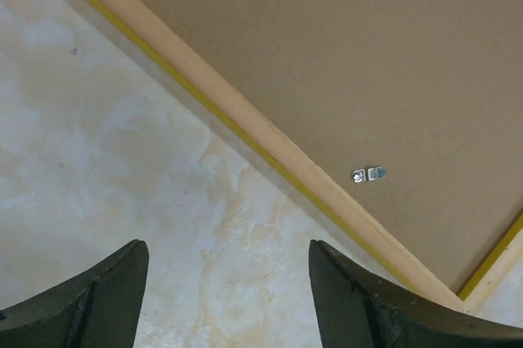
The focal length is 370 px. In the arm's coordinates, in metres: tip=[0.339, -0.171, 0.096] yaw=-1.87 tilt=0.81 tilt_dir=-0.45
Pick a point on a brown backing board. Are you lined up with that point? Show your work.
Brown backing board: pixel (426, 88)
Spot straight below the gripper: (208, 225)
Offset right in the picture: about 0.144 m
Offset up in the picture: about 0.088 m
Picture right, in the arm's axes = (cos(yaw), sin(yaw)) = (cos(-1.87), sin(-1.87)) = (-0.295, -0.956)
Picture up, in the arm's axes = (-sin(yaw), cos(yaw)) = (0.956, -0.295)
Move = offset right * picture right + offset up * picture up = 0.144 * (-0.295, -0.956) + 0.088 * (0.956, -0.295) = (0.042, -0.164) m
Goal = tip + move = (0.339, -0.171) + (0.042, -0.164) = (0.381, -0.335) m
Length of the move = sqrt(0.042^2 + (-0.164)^2) = 0.169 m
Lined up (within 0.02 m)? 0.169 >= 0.02, so no
